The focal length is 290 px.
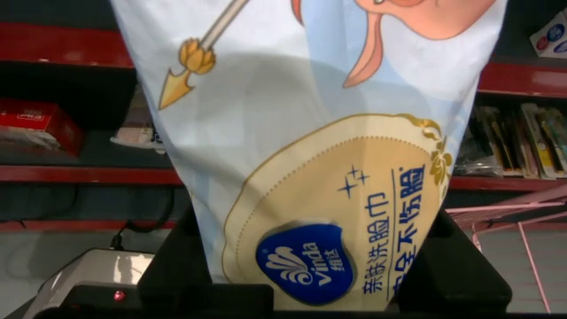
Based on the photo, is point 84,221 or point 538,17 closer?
point 538,17

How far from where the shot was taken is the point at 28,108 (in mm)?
566

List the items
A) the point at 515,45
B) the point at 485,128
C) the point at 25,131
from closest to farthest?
the point at 515,45 → the point at 25,131 → the point at 485,128

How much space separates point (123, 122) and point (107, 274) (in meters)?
0.492

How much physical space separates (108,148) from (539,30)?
0.826m

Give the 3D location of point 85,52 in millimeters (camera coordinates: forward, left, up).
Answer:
(309, 213, 116)

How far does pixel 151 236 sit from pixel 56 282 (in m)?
0.284

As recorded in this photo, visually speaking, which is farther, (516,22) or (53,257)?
(53,257)

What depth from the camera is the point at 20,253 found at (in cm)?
99.2

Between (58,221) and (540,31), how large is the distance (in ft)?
4.329

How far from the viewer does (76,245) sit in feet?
3.336

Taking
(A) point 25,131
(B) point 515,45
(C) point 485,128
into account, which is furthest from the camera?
(C) point 485,128

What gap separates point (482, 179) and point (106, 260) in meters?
1.126

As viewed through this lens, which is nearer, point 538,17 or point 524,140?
point 538,17

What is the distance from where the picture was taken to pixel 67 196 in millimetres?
996

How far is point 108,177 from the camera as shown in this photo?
67.9 centimetres

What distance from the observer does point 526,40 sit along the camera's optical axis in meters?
0.400

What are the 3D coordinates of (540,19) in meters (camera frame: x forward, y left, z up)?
(0.416, -0.372, 0.203)

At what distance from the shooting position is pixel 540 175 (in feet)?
2.617

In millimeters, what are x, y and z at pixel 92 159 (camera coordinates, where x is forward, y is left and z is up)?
(666, 442, 0)

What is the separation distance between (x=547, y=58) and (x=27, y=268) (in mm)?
1461

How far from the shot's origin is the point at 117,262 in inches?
34.47

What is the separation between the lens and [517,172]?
80.9 centimetres
